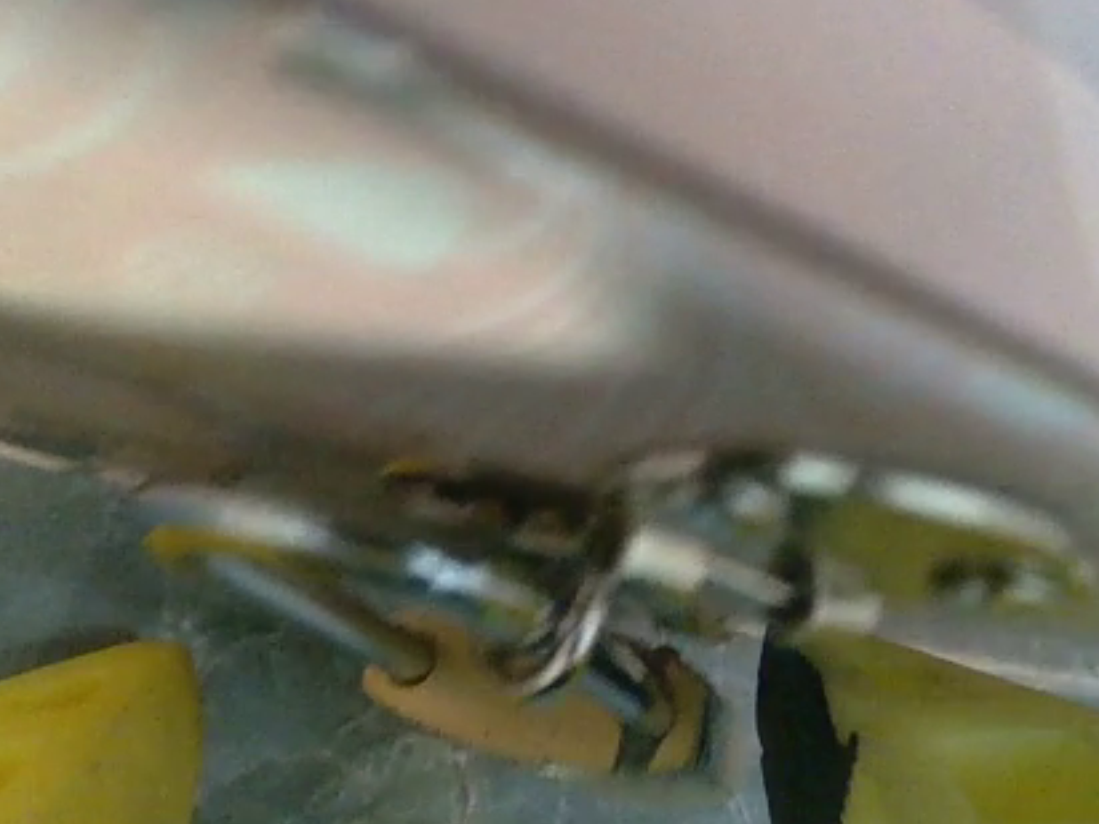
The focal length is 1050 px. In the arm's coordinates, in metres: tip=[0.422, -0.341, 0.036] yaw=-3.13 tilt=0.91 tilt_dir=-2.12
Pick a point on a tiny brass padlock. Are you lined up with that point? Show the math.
Tiny brass padlock: pixel (534, 713)
Where the gripper would land if lowered vertically: (480, 681)
Error right in the picture ≈ 0.003 m
Error up in the picture ≈ -0.003 m
Picture right, in the arm's axes = (cos(yaw), sin(yaw)) = (cos(-3.13), sin(-3.13)) = (-1.000, -0.012)
Picture up, in the arm's axes = (-sin(yaw), cos(yaw)) = (0.012, -1.000)
Move = error right * picture right + error up * picture up = 0.003 * (-1.000, -0.012) + (-0.003) * (0.012, -1.000) = (-0.003, 0.003) m
Goal = tip + move = (0.422, -0.341) + (-0.003, 0.003) = (0.419, -0.338) m
Distance to move = sqrt((-0.003)^2 + 0.003^2) = 0.004 m
Lined up (within 0.02 m)? 0.004 < 0.02, so yes
